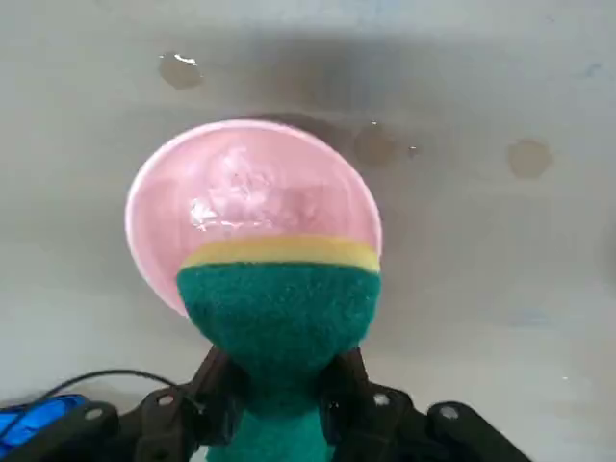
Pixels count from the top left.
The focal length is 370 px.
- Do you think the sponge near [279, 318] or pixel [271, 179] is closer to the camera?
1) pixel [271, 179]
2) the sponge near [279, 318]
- 2) the sponge near [279, 318]
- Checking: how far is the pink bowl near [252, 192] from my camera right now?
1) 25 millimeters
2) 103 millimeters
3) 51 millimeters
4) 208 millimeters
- 4) 208 millimeters
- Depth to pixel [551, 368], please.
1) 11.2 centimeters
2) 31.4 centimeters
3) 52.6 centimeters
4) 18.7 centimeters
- 2) 31.4 centimeters
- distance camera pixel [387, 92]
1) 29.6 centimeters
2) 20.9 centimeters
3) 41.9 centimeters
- 2) 20.9 centimeters
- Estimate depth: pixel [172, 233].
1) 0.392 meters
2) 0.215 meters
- 2) 0.215 meters
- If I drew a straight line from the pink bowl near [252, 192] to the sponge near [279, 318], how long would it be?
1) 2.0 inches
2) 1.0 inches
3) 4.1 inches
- 3) 4.1 inches
